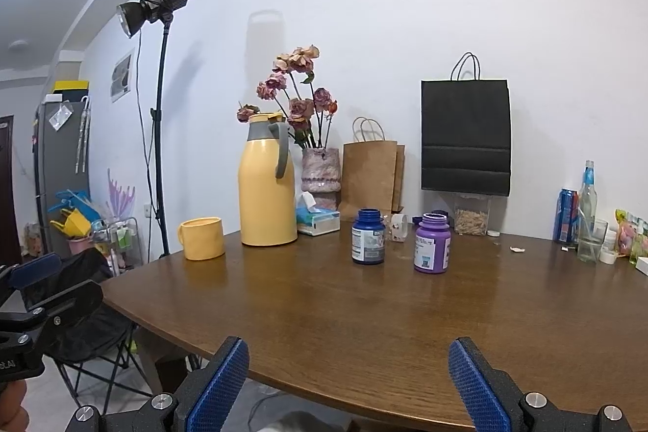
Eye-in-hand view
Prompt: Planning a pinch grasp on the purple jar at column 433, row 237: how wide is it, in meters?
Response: ~0.059 m

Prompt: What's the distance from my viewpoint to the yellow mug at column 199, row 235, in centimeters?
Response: ~56.7 cm

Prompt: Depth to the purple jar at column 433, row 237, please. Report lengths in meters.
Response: ~0.497 m

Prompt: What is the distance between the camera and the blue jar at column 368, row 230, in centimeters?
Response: ~54.2 cm

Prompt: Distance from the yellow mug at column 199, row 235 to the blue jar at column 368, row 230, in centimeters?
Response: ~34.3 cm

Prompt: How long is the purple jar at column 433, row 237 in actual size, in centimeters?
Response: ~10.2 cm

